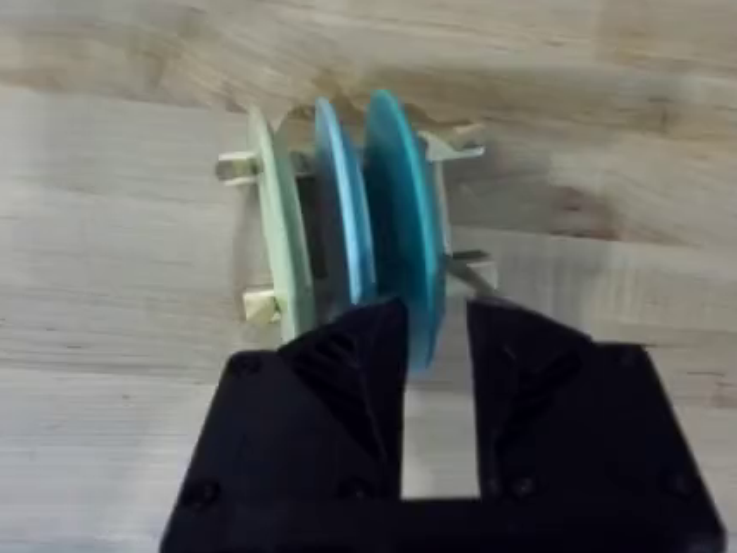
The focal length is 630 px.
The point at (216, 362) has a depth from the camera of 335 mm.
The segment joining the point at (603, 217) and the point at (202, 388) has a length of 229 mm.
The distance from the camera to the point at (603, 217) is 325 mm.
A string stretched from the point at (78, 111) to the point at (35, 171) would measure 36 mm.
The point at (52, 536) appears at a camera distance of 350 mm.
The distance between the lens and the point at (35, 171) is 316 mm.
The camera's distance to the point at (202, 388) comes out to 338 mm.
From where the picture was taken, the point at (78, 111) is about 311 mm away.
